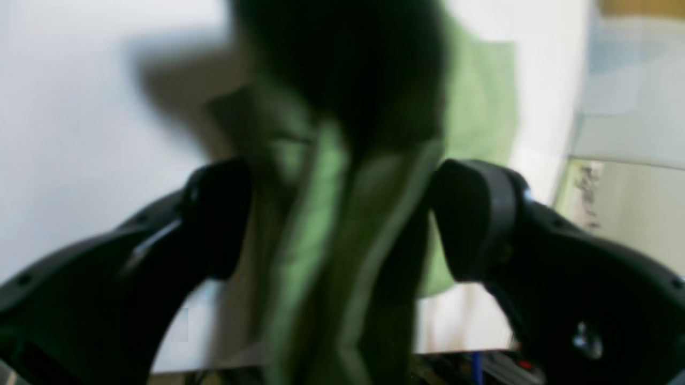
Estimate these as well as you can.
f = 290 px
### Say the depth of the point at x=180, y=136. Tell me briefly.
About 11cm from the camera.

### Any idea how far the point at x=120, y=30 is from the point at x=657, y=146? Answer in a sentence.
It comes to 81cm.

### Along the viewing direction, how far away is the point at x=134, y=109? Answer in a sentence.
That's 10cm.

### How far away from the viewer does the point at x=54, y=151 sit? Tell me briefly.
8cm or so.

